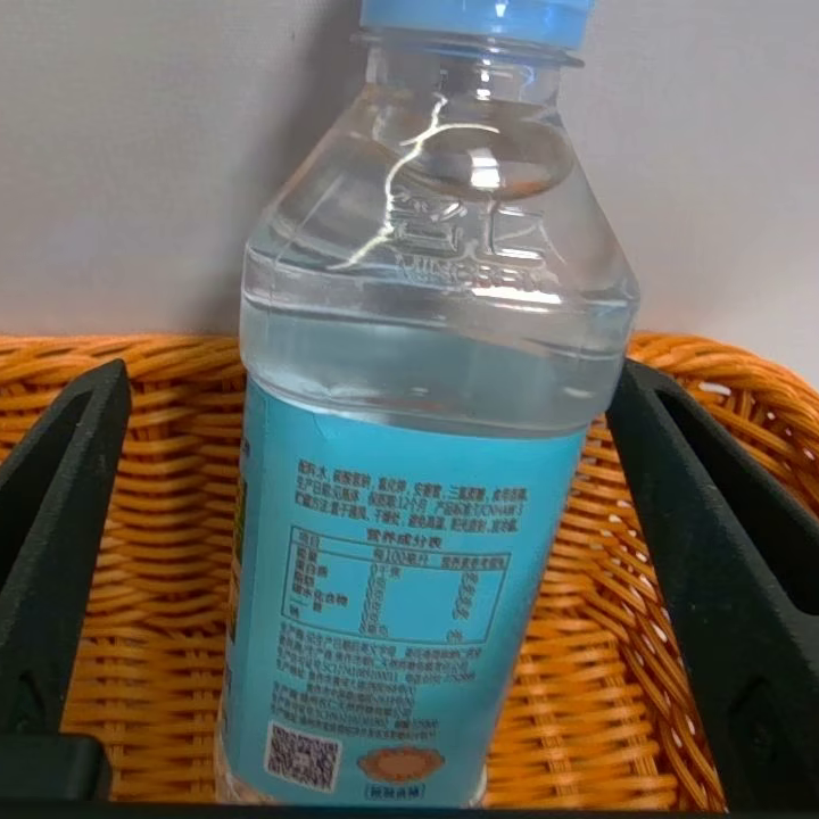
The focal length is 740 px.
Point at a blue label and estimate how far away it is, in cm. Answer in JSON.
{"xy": [393, 519], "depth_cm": 10.9}
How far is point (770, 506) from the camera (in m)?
0.09
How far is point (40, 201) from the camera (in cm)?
14.7
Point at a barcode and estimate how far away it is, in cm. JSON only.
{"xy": [302, 758], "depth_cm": 13.3}
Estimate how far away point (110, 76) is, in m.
0.13
